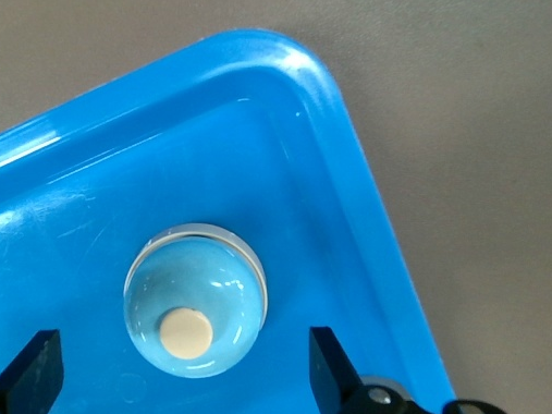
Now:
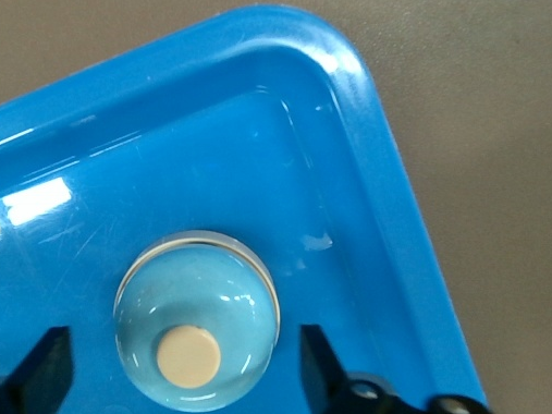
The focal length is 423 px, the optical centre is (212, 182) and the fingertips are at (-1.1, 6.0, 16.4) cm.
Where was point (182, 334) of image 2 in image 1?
[180, 315]
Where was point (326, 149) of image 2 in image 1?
[302, 151]
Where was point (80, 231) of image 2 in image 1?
[92, 226]
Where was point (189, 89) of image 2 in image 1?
[181, 103]
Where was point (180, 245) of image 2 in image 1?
[177, 238]
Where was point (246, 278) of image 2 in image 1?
[235, 266]
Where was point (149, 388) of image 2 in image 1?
[156, 359]
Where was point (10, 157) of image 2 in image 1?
[33, 165]
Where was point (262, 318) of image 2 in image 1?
[250, 299]
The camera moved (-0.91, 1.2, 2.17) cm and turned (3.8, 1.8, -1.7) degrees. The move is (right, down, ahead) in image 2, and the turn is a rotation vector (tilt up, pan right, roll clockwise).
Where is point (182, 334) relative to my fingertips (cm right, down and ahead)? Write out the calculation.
Same point in image 1: (180, 315)
Lens distortion: small
Corrected for the turn = (180, 315) rotated by (-3.8, -1.8, 1.7) degrees = (161, 346)
Parallax in x = 161 − 182 = -21 px
Pixels from centre = 161 − 212 = -51 px
Depth = (focal length × move right − pixels from centre × move ahead) ÷ parallax = (423 × (-0.91) − (-51) × 2.17) ÷ (-21) = (-384.93 − (-110.67)) ÷ (-21) = -274.26 ÷ (-21) = 13.1 cm
Right of the camera = (x − centre x) × depth ÷ focal length = (182 − 212) × 13.1 ÷ 423 = -0.9 cm
Down from the camera = (y − centre y) × depth ÷ focal length = (334 − 182) × 13.1 ÷ 423 = 4.7 cm
From the fingertips = (right, down, depth) − fingertips = (-0.9, 4.7, 13.1) − (-1.1, 6.0, 16.4) = (0.2, -1.3, -3.3) cm
Would closing now pinch that exact spot? maybe
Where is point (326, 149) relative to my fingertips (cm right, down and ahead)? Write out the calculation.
Same point in image 1: (302, 151)
Lens distortion: small
Corrected for the turn = (302, 151) rotated by (-3.8, -1.8, 1.7) degrees = (288, 182)
Parallax in x = 288 − 326 = -38 px
Pixels from centre = 288 − 212 = 76 px
Depth = (focal length × move right − pixels from centre × move ahead) ÷ parallax = (423 × (-0.91) − 76 × 2.17) ÷ (-38) = (-384.93 − 164.92) ÷ (-38) = -549.85 ÷ (-38) = 14.5 cm
Right of the camera = (x − centre x) × depth ÷ focal length = (326 − 212) × 14.5 ÷ 423 = 3.9 cm
Down from the camera = (y − centre y) × depth ÷ focal length = (149 − 182) × 14.5 ÷ 423 = -1.1 cm
From the fingertips = (right, down, depth) − fingertips = (3.9, -1.1, 14.5) − (-1.1, 6.0, 16.4) = (5.0, -7.1, -1.9) cm
Would closing now pinch that exact spot? no
